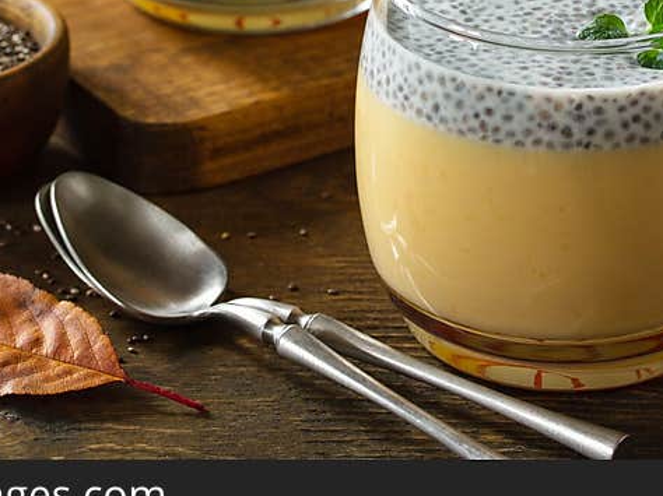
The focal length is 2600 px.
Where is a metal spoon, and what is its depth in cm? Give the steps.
Location: (199, 256)
Edges: (65, 197), (610, 453)
Size in the image = sqrt((610 - 65)**2 + (453 - 197)**2) = 602 px
Real size ~ 13.1 cm
Distance from the camera = focal length * real size / size in the image = 2600 * 13.1 / 602 = 56.6 cm
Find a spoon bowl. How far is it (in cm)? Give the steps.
Location: (151, 243)
Edges: (46, 186), (213, 305)
Size in the image = sqrt((213 - 46)**2 + (305 - 186)**2) = 205 px
Real size ~ 4.5 cm
Distance from the camera = focal length * real size / size in the image = 2600 * 4.5 / 205 = 57.1 cm
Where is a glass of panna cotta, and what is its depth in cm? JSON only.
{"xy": [567, 136], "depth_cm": 49.5}
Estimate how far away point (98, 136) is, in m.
0.619
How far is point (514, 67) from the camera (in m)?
0.501
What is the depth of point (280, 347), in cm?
53.6
